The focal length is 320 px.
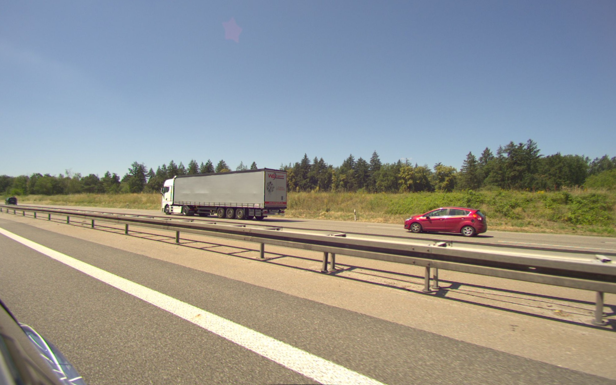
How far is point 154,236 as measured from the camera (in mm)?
11476

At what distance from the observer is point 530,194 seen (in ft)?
79.2

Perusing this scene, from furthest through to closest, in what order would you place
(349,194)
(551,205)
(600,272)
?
(349,194)
(551,205)
(600,272)

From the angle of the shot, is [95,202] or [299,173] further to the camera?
[95,202]

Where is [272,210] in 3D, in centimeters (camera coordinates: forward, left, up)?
(2376, 229, -136)

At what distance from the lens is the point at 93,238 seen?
424 inches

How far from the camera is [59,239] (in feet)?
34.4

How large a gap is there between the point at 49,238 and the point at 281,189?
561 inches

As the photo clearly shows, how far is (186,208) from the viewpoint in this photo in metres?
31.3

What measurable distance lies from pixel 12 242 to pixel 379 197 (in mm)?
27133

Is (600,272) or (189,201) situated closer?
(600,272)

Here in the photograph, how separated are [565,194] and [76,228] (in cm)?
2989

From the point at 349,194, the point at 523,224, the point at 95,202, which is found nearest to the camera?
the point at 523,224

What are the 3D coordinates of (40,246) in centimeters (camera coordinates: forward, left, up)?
(898, 738, -152)

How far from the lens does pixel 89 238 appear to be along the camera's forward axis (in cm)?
1074

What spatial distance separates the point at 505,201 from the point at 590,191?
497cm

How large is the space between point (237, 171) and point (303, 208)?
6.27m

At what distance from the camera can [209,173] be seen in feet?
94.6

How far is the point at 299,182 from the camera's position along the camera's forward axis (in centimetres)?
2446

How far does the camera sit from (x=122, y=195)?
70.8 metres

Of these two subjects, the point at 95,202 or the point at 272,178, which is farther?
the point at 95,202

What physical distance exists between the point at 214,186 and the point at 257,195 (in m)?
5.80

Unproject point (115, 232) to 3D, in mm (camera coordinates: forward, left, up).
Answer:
(12606, 7407, -1559)
